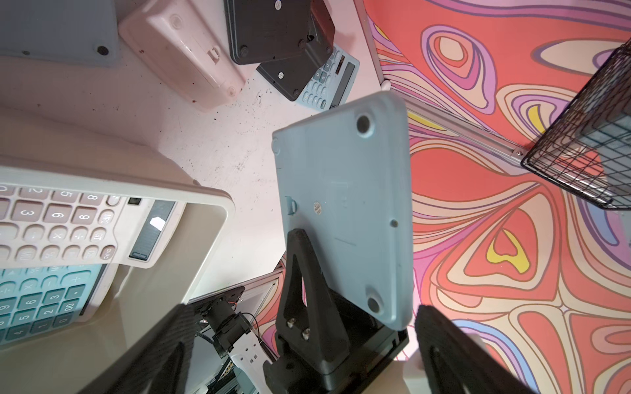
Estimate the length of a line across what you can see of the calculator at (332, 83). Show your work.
Real size ≈ 12.5 cm
Opposite edges: (315, 108), (351, 56)
Size in the image = √((351 − 315)² + (108 − 56)²) = 63 px
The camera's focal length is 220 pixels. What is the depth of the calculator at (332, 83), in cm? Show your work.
Depth = focal length × real size / size in the image = 220 × 12.5 / 63 = 43.7 cm
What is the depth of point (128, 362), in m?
0.063
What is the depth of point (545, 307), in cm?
55.0
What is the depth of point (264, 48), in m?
0.283
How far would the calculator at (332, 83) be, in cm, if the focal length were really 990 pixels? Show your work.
Depth = focal length × real size / size in the image = 990 × 12.5 / 63 = 196.4 cm
